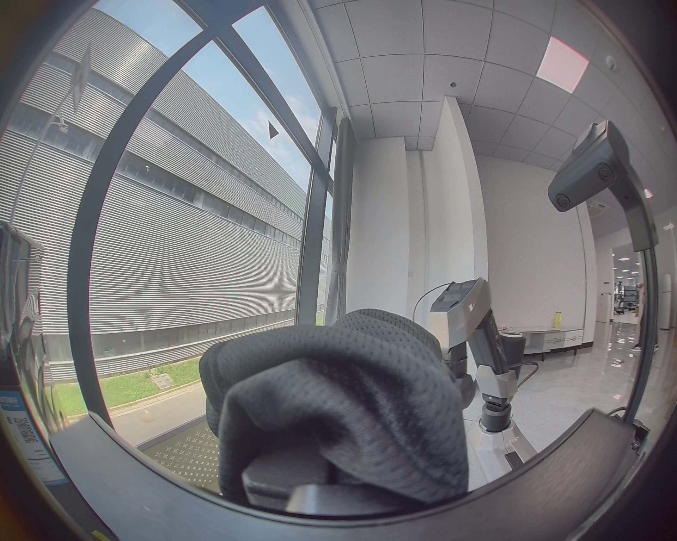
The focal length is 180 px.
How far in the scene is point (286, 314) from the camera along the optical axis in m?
1.329

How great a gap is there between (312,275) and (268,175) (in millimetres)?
868

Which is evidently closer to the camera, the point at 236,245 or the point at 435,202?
the point at 236,245

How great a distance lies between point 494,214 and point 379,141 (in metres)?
1.946

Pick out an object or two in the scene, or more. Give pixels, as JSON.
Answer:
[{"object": "ceiling light panel", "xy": [563, 65]}]

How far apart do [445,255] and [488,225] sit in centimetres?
103.9

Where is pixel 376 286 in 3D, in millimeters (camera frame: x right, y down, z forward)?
(406, 176, 1971)

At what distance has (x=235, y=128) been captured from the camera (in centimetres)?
72.6

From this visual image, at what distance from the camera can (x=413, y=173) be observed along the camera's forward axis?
89.29 inches

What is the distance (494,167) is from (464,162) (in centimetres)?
166.2

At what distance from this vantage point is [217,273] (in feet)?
2.524

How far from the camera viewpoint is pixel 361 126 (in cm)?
210.4

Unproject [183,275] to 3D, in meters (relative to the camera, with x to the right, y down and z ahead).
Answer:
(-0.624, 0.022, 0.609)

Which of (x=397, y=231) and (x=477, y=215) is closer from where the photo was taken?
(x=477, y=215)

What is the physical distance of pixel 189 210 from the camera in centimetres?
60.5

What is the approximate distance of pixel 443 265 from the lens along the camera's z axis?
76.50 inches

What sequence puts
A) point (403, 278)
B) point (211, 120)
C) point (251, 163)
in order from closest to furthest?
1. point (211, 120)
2. point (251, 163)
3. point (403, 278)

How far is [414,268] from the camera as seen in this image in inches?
81.83
